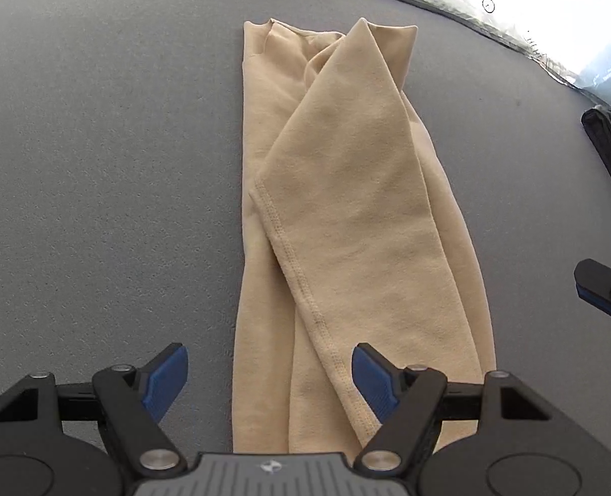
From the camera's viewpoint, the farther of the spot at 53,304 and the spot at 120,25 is the spot at 120,25.
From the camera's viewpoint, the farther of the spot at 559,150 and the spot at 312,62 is the spot at 559,150.
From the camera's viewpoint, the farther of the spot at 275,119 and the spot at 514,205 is the spot at 514,205.
